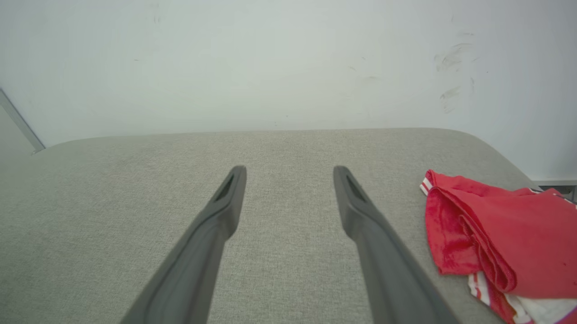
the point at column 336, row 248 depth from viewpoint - 24.5 cm
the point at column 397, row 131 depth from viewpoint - 46.9 cm
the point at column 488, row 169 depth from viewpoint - 34.4 cm
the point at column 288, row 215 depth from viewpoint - 28.4 cm
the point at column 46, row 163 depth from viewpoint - 48.3 cm
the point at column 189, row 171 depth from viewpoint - 38.3 cm
